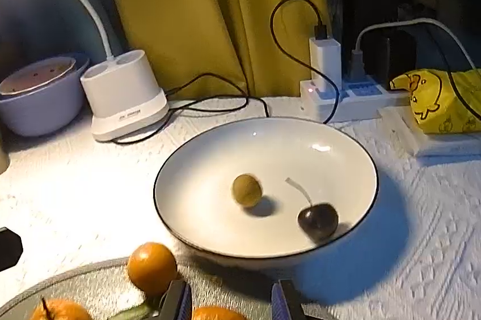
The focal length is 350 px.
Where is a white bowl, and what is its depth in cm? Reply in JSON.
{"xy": [202, 168], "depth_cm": 31.8}
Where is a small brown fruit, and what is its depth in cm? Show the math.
Pixel: (246, 189)
Edge pixels: (235, 179), (259, 203)
Span in pixels = sqrt((259 - 235)^2 + (203 - 179)^2) = 34 px
Real span ≈ 2.7 cm
Depth = focal length * real span / span in pixels = 350 * 2.7 / 34 = 27.8 cm
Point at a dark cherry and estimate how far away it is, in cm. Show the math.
Pixel: (317, 220)
Edge pixels: (306, 233), (334, 207)
Span in pixels = sqrt((334 - 306)^2 + (233 - 207)^2) = 38 px
Real span ≈ 2.6 cm
Depth = focal length * real span / span in pixels = 350 * 2.6 / 38 = 23.9 cm
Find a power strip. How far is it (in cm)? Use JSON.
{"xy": [350, 94], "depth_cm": 36.7}
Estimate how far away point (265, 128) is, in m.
0.34
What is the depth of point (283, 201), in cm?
28.1
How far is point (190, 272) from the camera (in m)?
0.24
